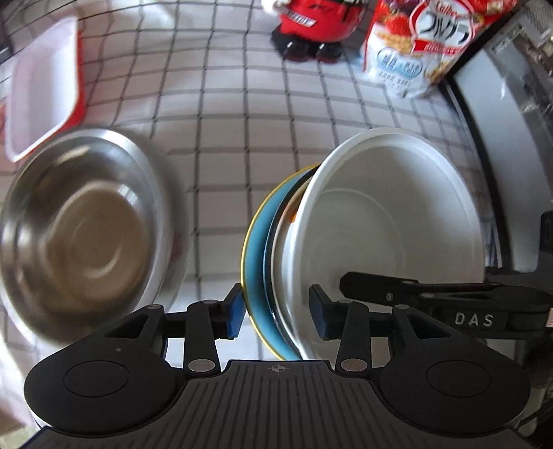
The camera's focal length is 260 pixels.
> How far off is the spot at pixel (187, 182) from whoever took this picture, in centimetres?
It's 22.2 centimetres away.
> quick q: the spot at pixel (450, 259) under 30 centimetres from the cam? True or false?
true
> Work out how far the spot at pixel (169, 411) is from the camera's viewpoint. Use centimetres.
Estimated at 4.1 centimetres.
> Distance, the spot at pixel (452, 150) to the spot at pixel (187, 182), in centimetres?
roughly 35.8 centimetres
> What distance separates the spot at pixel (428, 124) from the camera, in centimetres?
Maybe 30.5 centimetres.
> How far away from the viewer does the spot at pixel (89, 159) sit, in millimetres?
Roughly 167 millimetres from the viewpoint.
